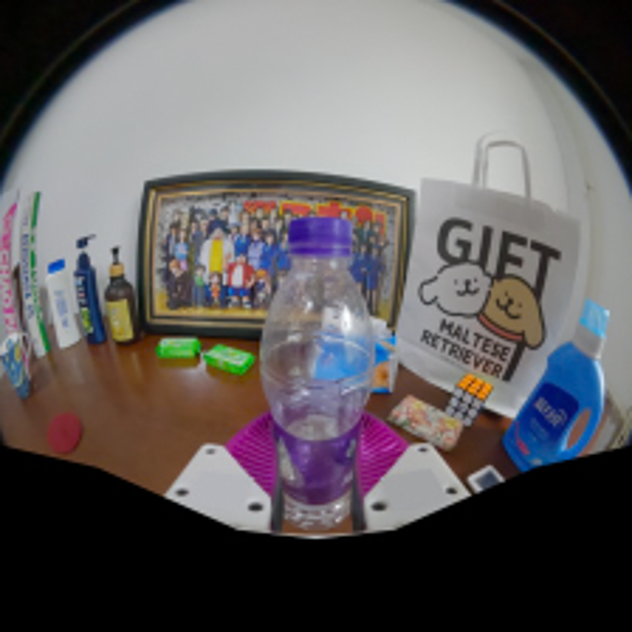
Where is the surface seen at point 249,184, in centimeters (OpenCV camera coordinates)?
(-13.7, -26.2, 43.6)

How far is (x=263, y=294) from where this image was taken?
48.8 centimetres

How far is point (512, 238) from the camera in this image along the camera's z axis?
0.259m

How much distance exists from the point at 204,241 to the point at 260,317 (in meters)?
0.199

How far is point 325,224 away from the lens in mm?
91

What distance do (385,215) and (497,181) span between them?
1.948 ft

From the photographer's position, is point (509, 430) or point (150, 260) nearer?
point (509, 430)

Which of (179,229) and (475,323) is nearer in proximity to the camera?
(475,323)

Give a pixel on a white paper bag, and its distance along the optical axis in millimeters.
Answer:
(492, 306), 302 millimeters

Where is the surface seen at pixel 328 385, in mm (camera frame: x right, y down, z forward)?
(4, 27, 90)

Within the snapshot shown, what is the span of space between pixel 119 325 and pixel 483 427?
2.270 feet

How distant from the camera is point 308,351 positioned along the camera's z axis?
0.090 metres

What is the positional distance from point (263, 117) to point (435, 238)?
477 mm

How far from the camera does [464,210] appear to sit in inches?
12.23

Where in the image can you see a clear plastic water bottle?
(317, 354)

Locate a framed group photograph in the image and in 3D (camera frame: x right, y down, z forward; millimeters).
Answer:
(235, 258), at (-164, -113, 467)

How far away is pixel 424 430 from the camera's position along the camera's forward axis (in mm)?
272

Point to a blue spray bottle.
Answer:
[565, 402]

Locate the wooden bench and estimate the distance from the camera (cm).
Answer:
(128, 424), 23.1 cm

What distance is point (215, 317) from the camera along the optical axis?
48.3 cm

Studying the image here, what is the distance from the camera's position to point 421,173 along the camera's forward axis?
0.541m

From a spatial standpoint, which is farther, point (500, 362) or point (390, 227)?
point (390, 227)
